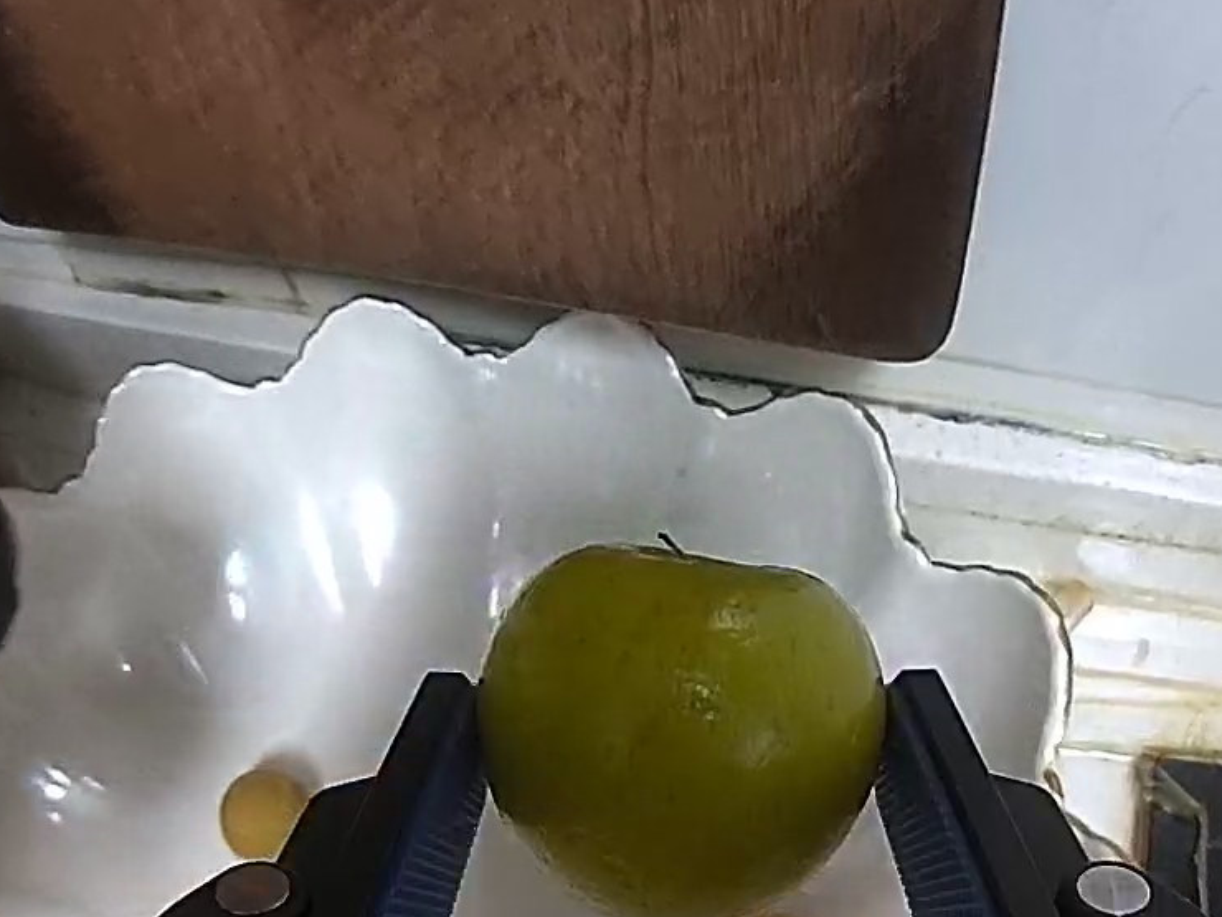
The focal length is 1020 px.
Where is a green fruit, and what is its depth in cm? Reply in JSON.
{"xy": [679, 717], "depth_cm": 10.0}
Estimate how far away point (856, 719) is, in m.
0.106
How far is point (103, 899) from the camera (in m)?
0.204
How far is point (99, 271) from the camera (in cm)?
31.0
